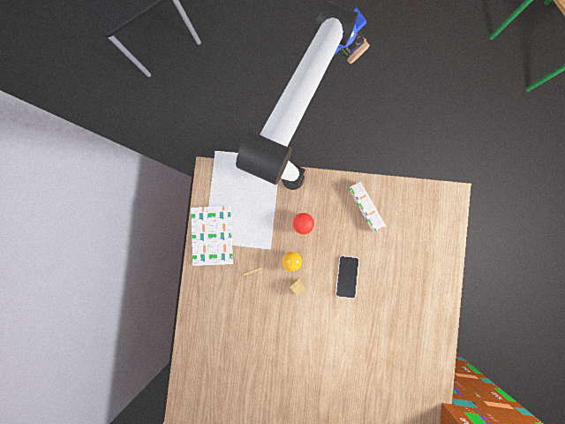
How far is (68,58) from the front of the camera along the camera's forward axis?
2100mm

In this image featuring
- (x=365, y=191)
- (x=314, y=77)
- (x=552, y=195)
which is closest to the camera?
(x=314, y=77)

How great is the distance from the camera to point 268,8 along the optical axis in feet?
6.69

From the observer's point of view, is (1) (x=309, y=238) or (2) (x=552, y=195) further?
(2) (x=552, y=195)

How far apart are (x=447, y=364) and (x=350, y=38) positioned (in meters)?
1.11

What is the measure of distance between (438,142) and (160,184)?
1.60m

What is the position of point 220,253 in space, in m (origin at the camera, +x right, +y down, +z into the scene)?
(-0.231, 0.152, 1.197)

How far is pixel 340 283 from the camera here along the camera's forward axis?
1.17m

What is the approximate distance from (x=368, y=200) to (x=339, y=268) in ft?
0.87

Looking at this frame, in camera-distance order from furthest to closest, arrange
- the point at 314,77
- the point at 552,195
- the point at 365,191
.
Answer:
the point at 552,195
the point at 365,191
the point at 314,77

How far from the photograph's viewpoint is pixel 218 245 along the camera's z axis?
1.20m

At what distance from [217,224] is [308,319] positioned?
0.48m

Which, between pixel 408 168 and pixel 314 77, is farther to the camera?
pixel 408 168

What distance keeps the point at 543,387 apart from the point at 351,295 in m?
1.57

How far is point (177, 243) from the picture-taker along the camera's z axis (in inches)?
74.55

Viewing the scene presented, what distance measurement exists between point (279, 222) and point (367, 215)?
32.1 centimetres

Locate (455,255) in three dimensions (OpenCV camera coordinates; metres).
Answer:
(0.622, 0.157, 1.164)

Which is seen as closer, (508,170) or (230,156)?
(230,156)

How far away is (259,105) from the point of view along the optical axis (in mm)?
2013

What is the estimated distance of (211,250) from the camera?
3.936 ft

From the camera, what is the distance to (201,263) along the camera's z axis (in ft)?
3.94

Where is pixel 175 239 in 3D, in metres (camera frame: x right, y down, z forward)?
(-0.618, 0.160, 1.861)

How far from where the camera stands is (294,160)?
1985 millimetres
